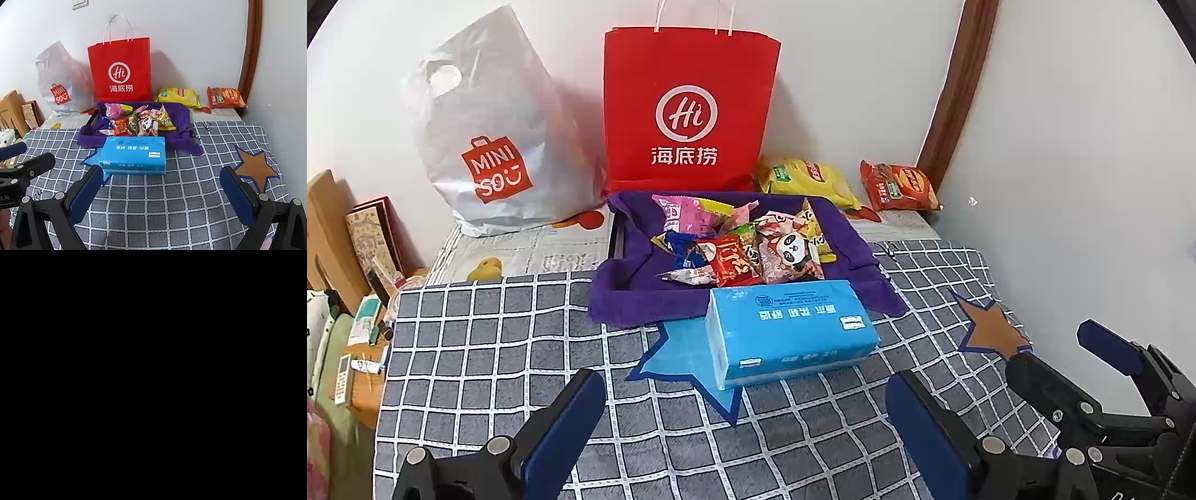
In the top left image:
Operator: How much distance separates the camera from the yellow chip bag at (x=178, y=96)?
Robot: around 22.1 inches
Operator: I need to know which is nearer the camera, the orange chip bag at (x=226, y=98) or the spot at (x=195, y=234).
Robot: the spot at (x=195, y=234)
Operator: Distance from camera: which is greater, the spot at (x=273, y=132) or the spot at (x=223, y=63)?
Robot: the spot at (x=223, y=63)
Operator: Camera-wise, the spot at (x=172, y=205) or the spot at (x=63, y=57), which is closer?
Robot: the spot at (x=172, y=205)
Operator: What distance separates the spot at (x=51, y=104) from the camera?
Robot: around 20.0 inches
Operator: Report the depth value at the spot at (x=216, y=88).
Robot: around 23.4 inches
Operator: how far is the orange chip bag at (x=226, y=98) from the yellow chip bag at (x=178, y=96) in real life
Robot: around 8.8 inches
